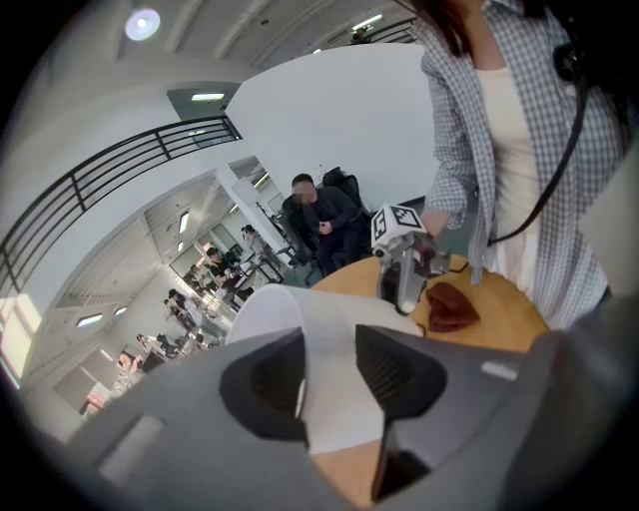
At what distance from the camera does the point at <399, 348> appear?
Answer:
~0.07 metres
Tell me the distance from the viewpoint to the point at <248, 213>.
Answer:
~2.30 metres
Pick the farther one: the point at <366, 164> or the point at <232, 242>.
Answer:
the point at <232, 242>
Can you tell how far the point at <255, 156> is from the camera?
Answer:
~2.47 metres
